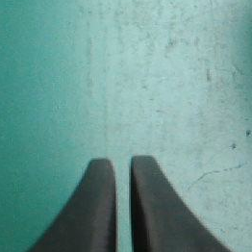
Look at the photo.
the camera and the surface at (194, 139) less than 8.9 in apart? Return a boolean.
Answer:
false
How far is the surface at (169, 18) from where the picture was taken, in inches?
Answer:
It's roughly 12.8 in from the lens.
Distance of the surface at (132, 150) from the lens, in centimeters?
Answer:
Estimated at 30.9 cm.
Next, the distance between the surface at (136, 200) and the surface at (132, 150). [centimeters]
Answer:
Best guess: 21.0 cm.
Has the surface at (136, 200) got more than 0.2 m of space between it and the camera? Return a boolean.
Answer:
false
